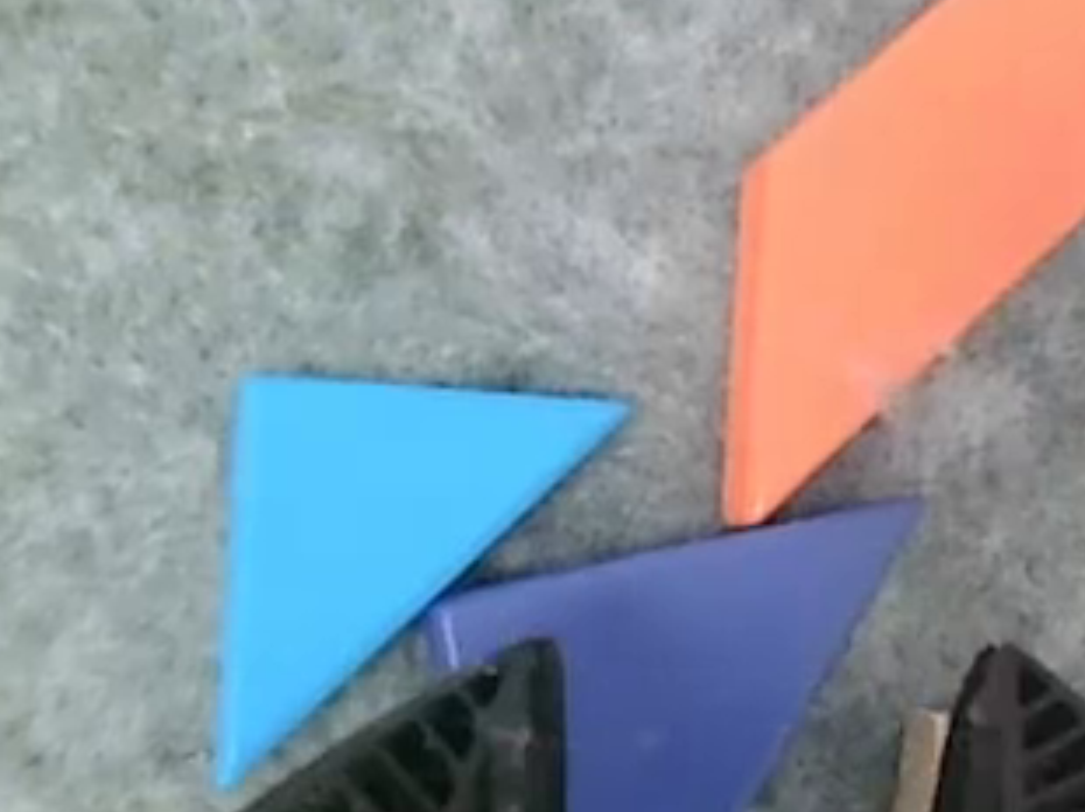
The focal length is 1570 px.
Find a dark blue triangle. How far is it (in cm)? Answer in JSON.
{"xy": [656, 736], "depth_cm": 14.3}
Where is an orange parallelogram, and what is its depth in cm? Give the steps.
Pixel: (918, 197)
Endpoints: (823, 98), (1005, 292)
Apparent span = sqrt((1005 - 823)^2 + (292 - 98)^2) = 266 px
Physical span: about 2.6 cm
Depth = focal length * physical span / apparent span = 1570 * 2.6 / 266 = 15.3 cm
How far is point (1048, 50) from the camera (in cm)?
15.7
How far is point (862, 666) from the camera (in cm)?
15.6
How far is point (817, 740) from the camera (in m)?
0.155
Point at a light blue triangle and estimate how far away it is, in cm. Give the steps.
Pixel: (341, 526)
Endpoints: (234, 392), (429, 603)
Apparent span = sqrt((429 - 234)^2 + (603 - 392)^2) = 287 px
Physical span: about 2.5 cm
Depth = focal length * physical span / apparent span = 1570 * 2.5 / 287 = 13.7 cm
